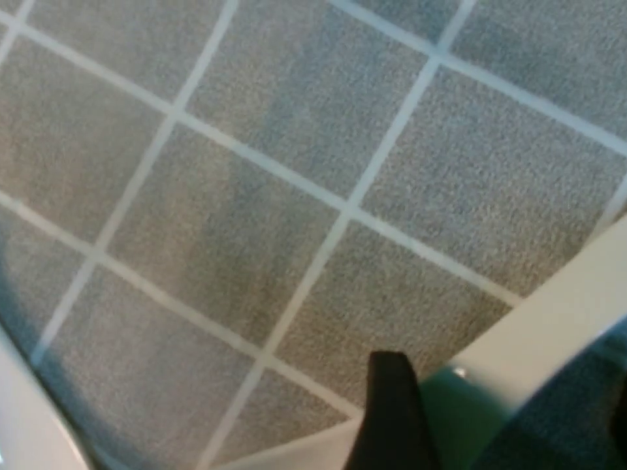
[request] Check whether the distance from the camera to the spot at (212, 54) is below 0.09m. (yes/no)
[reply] No
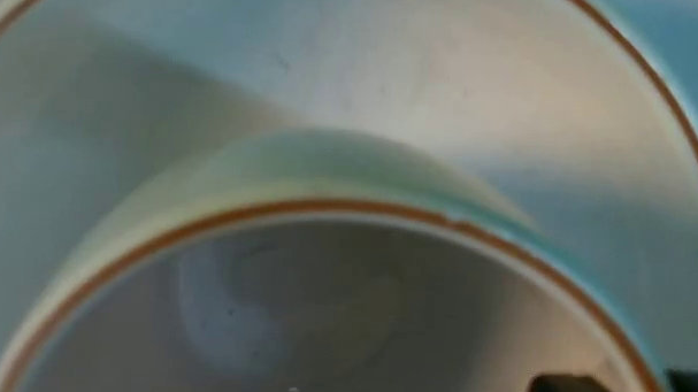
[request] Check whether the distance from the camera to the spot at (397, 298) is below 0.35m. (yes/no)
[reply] Yes
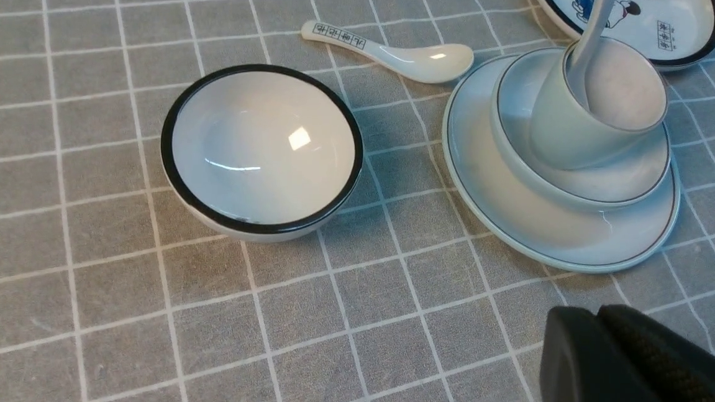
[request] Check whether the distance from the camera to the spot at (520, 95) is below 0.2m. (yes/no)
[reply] No
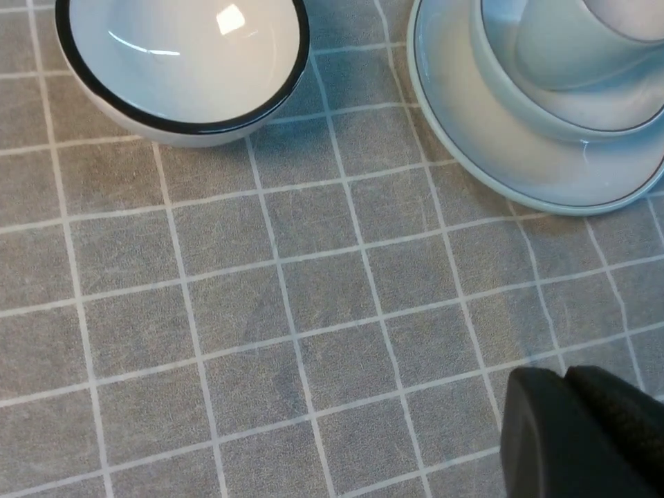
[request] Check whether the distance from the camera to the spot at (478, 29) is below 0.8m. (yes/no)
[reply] Yes
